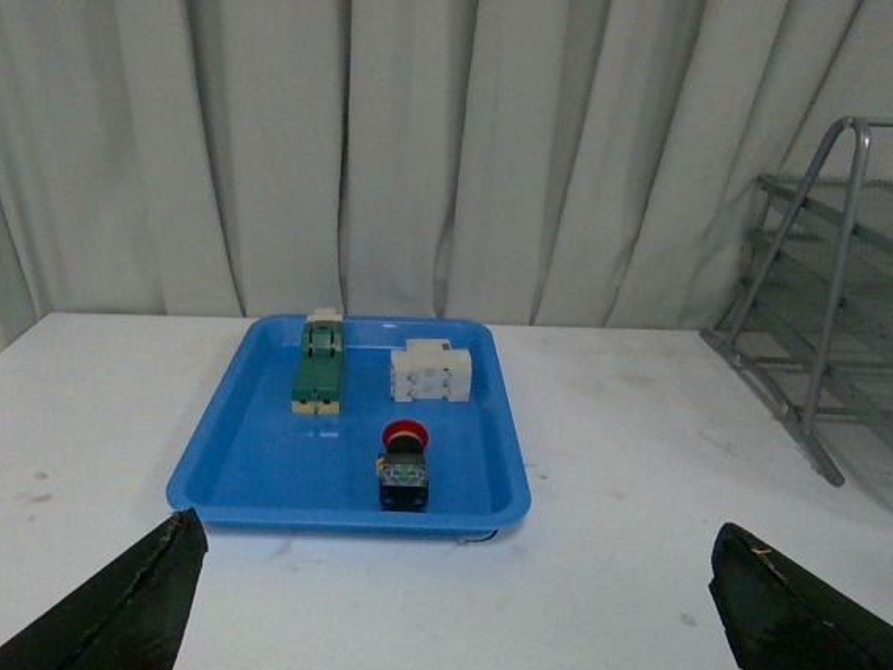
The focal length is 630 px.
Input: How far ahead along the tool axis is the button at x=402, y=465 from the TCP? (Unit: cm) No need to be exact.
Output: 30 centimeters forward.
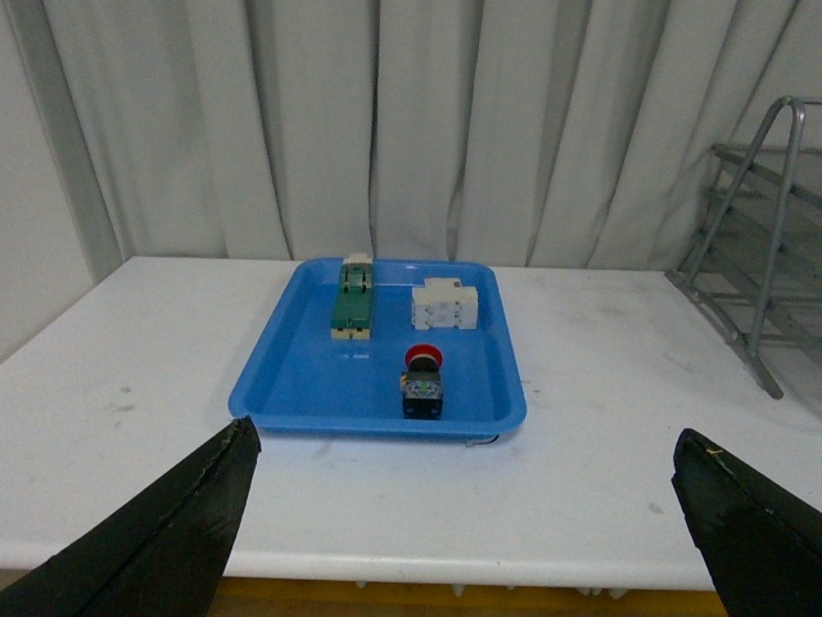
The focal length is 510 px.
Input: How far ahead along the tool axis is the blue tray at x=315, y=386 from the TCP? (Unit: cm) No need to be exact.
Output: 33 centimeters forward.
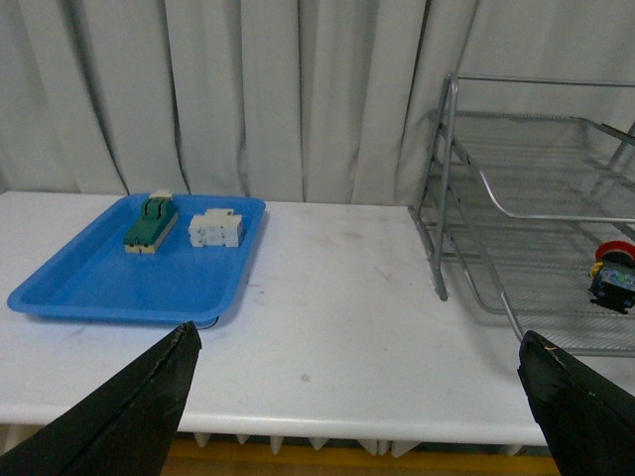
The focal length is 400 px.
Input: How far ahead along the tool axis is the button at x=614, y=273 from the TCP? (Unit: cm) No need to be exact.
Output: 23 centimeters forward.
